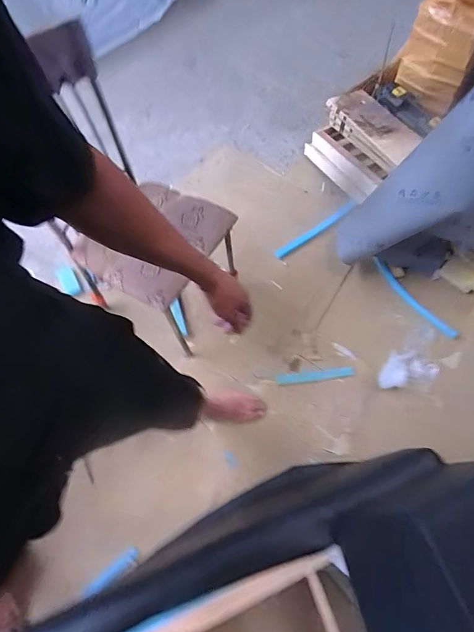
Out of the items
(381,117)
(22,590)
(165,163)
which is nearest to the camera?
(22,590)

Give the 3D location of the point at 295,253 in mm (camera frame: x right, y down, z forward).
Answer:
(246, -262, 1526)

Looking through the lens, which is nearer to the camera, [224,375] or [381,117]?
[224,375]

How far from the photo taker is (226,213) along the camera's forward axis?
1129mm

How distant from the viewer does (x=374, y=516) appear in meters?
0.70

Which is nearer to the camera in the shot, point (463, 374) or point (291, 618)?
point (291, 618)

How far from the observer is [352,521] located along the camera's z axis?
756 millimetres

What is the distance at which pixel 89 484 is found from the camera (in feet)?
3.85

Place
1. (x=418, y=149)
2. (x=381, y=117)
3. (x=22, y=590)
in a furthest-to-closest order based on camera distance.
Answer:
1. (x=381, y=117)
2. (x=418, y=149)
3. (x=22, y=590)

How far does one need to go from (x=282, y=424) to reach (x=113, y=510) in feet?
1.85

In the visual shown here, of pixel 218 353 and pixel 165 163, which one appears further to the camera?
pixel 165 163

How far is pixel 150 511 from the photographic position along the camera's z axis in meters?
1.16

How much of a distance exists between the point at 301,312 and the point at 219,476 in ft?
2.08

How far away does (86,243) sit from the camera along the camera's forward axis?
1097mm

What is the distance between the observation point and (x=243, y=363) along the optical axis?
1337 millimetres

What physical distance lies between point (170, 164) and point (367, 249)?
3.468 feet

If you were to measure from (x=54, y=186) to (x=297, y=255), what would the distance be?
1.20m

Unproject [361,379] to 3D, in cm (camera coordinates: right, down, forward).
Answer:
(43.7, 22.2, 127.3)

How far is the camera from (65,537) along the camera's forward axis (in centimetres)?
107.9

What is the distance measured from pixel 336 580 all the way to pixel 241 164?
5.387 ft

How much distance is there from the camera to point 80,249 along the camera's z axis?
1097mm

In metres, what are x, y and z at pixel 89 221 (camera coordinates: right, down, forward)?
(-0.177, -0.114, 0.452)

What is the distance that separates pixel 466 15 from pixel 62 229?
146.8 cm
